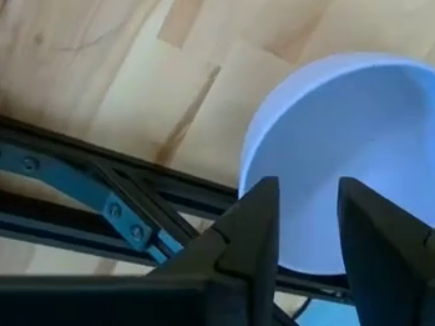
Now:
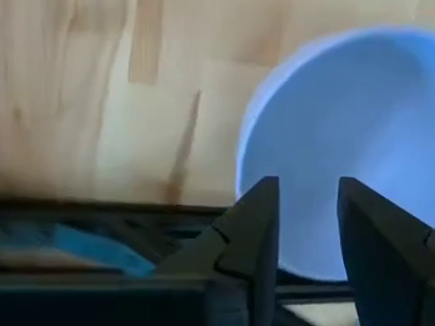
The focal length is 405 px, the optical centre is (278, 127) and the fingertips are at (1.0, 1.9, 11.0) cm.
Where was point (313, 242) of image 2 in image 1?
[296, 237]
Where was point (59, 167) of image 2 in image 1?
[62, 101]
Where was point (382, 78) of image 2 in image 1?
[391, 103]
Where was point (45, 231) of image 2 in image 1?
[35, 160]
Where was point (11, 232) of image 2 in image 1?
[0, 154]
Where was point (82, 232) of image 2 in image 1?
[73, 170]
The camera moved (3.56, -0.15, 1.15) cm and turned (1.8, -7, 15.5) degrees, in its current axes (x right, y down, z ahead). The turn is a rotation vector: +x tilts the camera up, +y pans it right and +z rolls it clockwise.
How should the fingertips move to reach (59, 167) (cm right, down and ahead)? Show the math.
Match in image 1: (62, 101)
Lens distortion: small
Corrected for the turn = (62, 101) rotated by (-1.8, 7, -15.5) degrees = (124, 164)
Shift in x = 124 - 59 = 65 px
Pixels from centre = 124 - 278 = -154 px
Depth = (focal length * move right - pixels from centre * move ahead) / shift = (405 * 3.56 - (-154) * 1.15) / 65 = (1441.8 - (-177.1)) / 65 = 1618.9 / 65 = 24.9 cm
Right of the camera = (x - centre x) * depth / focal length = (59 - 278) * 24.9 / 405 = -13.5 cm
Down from the camera = (y - centre y) * depth / focal length = (167 - 127) * 24.9 / 405 = 2.5 cm
From the fingertips = (right, down, depth) - fingertips = (-13.5, 2.5, 24.9) - (1.0, 1.9, 11.0) = (-14.5, 0.6, 13.9) cm
Is that point where the fingertips would close? no
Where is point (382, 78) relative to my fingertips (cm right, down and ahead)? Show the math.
Match in image 1: (391, 103)
Lens distortion: small
Corrected for the turn = (391, 103) rotated by (-1.8, 7, -15.5) degrees = (436, 78)
Shift in x = 436 - 382 = 54 px
Pixels from centre = 436 - 278 = 158 px
Depth = (focal length * move right - pixels from centre * move ahead) / shift = (405 * 3.56 - 158 * 1.15) / 54 = (1441.8 - 181.7) / 54 = 1260.1 / 54 = 23.3 cm
Right of the camera = (x - centre x) * depth / focal length = (382 - 278) * 23.3 / 405 = 6.0 cm
Down from the camera = (y - centre y) * depth / focal length = (78 - 127) * 23.3 / 405 = -2.8 cm
From the fingertips = (right, down, depth) - fingertips = (6.0, -2.8, 23.3) - (1.0, 1.9, 11.0) = (5.0, -4.7, 12.3) cm
Is that point where the fingertips would close? no
